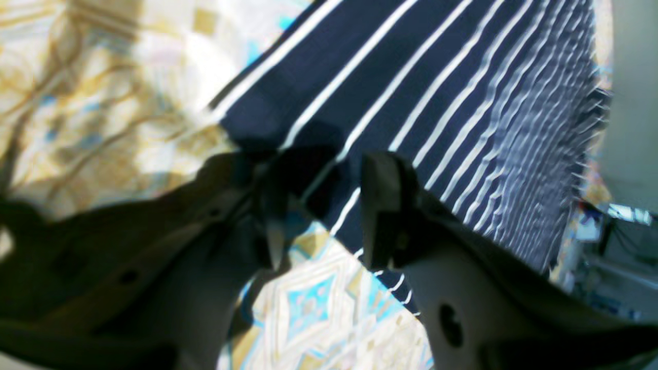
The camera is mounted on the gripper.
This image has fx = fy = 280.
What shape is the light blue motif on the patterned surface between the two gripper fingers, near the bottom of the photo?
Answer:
A star-like shape.
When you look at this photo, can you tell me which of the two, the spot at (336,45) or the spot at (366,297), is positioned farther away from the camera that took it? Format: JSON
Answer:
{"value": "spot at (366,297)"}
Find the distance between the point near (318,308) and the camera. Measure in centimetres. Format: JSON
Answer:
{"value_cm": 14.6}
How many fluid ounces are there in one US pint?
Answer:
There are 16 US fluid ounces in one US pint.
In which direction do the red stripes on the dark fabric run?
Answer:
The stripes are white, not red; they run diagonally.
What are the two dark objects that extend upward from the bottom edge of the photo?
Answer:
The gripper's fingers.
